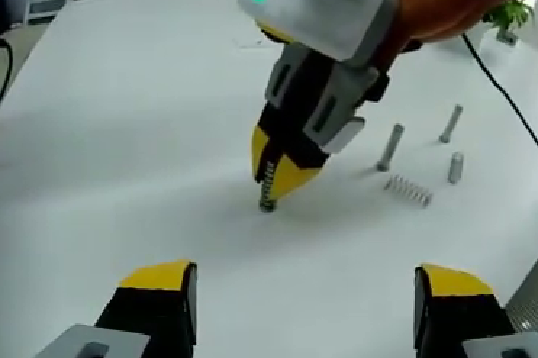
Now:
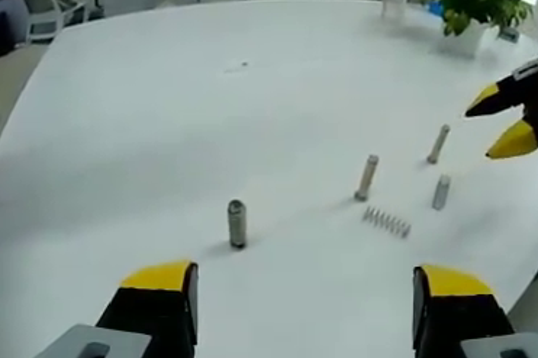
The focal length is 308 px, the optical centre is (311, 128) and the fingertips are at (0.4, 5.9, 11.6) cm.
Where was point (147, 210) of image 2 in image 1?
[160, 174]
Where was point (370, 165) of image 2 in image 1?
[396, 134]
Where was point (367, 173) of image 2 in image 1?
[392, 142]
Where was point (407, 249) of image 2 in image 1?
[427, 217]
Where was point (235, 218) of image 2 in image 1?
[269, 175]
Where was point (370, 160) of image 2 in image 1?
[396, 128]
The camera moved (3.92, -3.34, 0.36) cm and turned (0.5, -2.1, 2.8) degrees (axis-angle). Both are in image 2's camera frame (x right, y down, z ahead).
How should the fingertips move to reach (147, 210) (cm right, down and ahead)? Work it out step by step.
Match in image 1: (160, 174)
Lens distortion: too large to triangulate
Estimated depth ≈ 28.2 cm
Right of the camera ≈ -17.3 cm
Down from the camera ≈ 8.7 cm
Offset = (right, down, depth) - fingertips = (-17.3, 8.7, 28.2) - (0.4, 5.9, 11.6) = (-17.7, 2.8, 16.6) cm
Is that point where the fingertips would close? no
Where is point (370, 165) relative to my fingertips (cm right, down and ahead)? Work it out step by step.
Match in image 1: (396, 134)
Lens distortion: small
With the camera's turn undone = (396, 134) rotated by (-0.5, 2.1, -2.8) degrees = (409, 132)
Shift in x = 409 - 370 = 39 px
Pixels from centre = 409 - 311 = 98 px
Depth = (focal length * move right - pixels from centre * move ahead) / shift = (308 * 3.92 - 98 * 0.36) / 39 = (1207.36 - 35.28) / 39 = 1172.08 / 39 = 30.1 cm
Right of the camera ≈ 5.8 cm
Down from the camera ≈ 3.8 cm
Offset = (right, down, depth) - fingertips = (5.8, 3.8, 30.1) - (0.4, 5.9, 11.6) = (5.4, -2.1, 18.5) cm
Is that point where the fingertips would close? no
